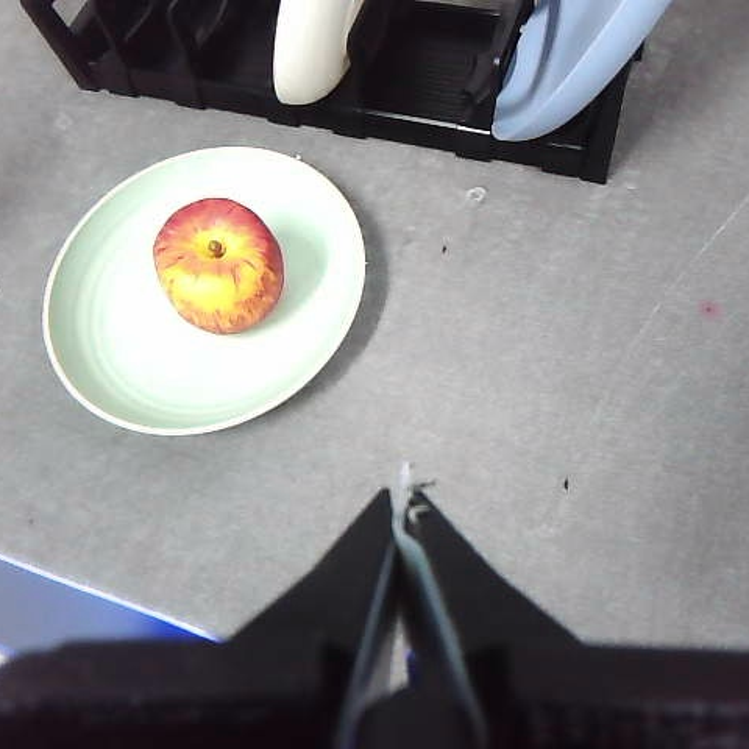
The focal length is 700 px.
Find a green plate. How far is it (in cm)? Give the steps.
Pixel: (145, 370)
Edges: (53, 366), (354, 215)
Size in the image = sqrt((354 - 53)^2 + (366 - 215)^2) = 337 px
Physical size: about 20.0 cm
Distance from the camera = focal length * physical size / size in the image = 700 * 20.0 / 337 = 41.5 cm
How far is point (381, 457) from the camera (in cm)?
39.3
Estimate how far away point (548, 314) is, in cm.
41.5
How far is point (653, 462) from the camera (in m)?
0.372
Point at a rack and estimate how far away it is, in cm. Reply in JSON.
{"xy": [423, 78], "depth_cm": 49.5}
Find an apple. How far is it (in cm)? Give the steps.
Pixel: (219, 258)
Edges: (184, 206), (255, 323)
Size in the image = sqrt((255 - 184)^2 + (323 - 206)^2) = 137 px
Physical size: about 7.5 cm
Distance from the camera = focal length * physical size / size in the image = 700 * 7.5 / 137 = 38.3 cm
